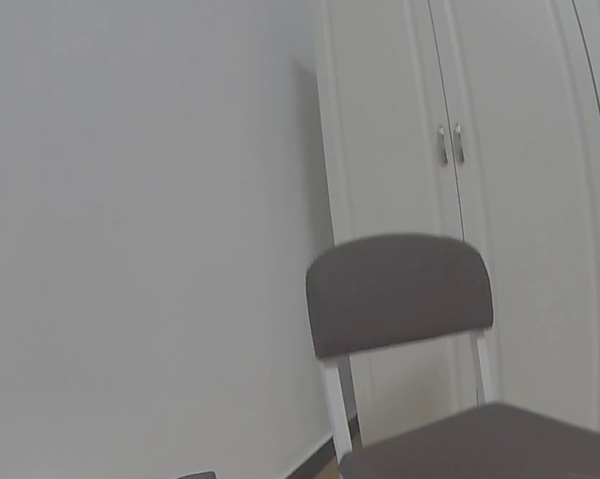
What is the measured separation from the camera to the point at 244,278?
3.727ft

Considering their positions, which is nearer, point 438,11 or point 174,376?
point 174,376

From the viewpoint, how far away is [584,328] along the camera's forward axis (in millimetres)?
742

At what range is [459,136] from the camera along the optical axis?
941 millimetres

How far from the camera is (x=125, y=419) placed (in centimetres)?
74.4

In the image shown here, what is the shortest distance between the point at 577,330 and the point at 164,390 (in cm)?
104.3

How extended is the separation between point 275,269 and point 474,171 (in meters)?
0.700

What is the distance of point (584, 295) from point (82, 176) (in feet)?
3.951

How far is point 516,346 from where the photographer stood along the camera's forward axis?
0.844 m

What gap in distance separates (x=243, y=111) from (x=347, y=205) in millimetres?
475

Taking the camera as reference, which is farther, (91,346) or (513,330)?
(513,330)

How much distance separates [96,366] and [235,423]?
0.440 metres

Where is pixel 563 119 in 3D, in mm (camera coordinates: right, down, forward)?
(644, -331, 784)

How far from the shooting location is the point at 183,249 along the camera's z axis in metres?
0.978

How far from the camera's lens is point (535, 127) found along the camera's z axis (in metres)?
0.826

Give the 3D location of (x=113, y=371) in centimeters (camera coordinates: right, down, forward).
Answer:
(-41.3, 26.8, 75.5)

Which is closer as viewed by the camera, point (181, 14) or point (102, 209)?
point (102, 209)

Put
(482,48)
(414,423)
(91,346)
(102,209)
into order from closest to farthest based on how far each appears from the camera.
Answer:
(91,346)
(102,209)
(482,48)
(414,423)

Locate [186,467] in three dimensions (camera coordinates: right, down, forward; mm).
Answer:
(-304, 544, 816)

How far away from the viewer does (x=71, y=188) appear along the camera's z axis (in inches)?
29.80

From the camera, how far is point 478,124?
0.912m

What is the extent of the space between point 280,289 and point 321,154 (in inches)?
26.01

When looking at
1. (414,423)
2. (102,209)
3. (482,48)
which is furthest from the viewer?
(414,423)
